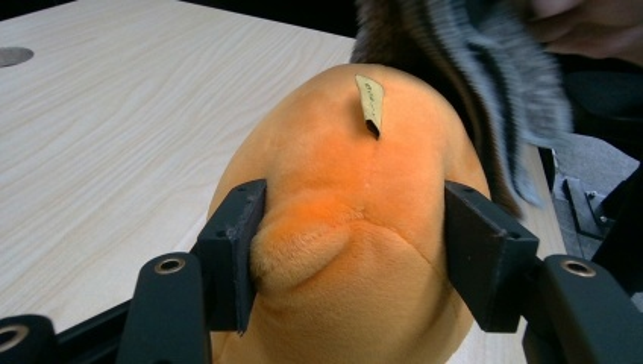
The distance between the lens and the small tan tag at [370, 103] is 9 centimetres.
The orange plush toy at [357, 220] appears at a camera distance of 8 centimetres.
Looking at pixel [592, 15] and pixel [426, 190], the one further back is pixel [592, 15].
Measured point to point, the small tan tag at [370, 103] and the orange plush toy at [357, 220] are 3 centimetres apart.
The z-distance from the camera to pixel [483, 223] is 7 centimetres.
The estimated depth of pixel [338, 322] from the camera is 7 centimetres.
